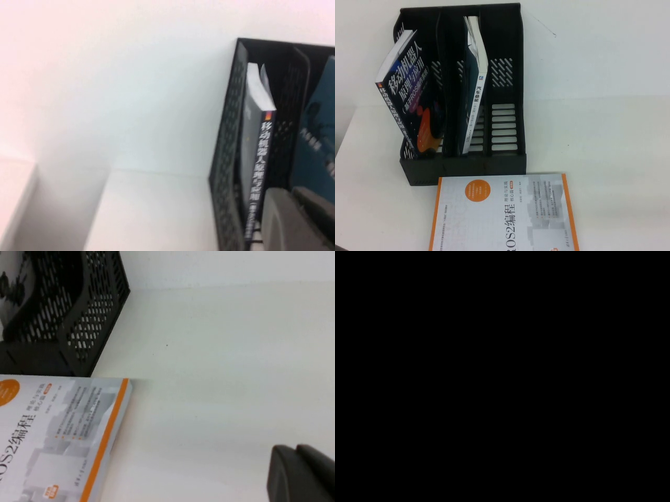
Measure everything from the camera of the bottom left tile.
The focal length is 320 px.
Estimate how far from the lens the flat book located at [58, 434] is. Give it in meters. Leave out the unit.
0.385
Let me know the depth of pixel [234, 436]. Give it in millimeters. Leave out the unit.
373
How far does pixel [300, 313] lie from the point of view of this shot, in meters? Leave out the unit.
0.502
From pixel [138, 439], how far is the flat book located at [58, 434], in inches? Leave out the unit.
3.8
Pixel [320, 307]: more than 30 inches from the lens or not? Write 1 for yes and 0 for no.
0
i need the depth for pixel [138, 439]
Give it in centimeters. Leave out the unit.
39.0
